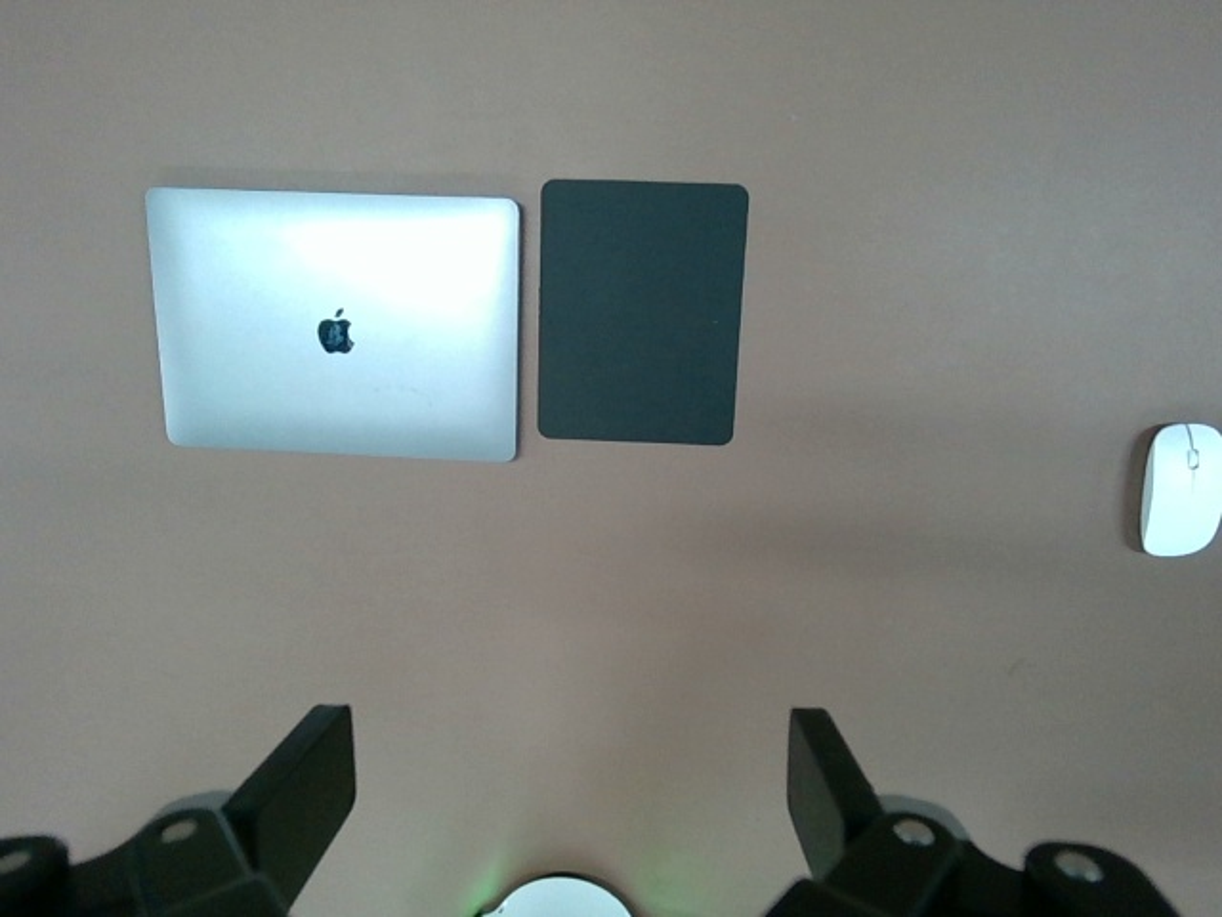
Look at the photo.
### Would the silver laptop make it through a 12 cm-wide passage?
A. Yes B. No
B. No

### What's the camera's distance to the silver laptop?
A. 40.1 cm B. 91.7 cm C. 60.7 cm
C. 60.7 cm

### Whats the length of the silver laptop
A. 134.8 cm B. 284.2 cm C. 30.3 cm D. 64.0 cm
C. 30.3 cm

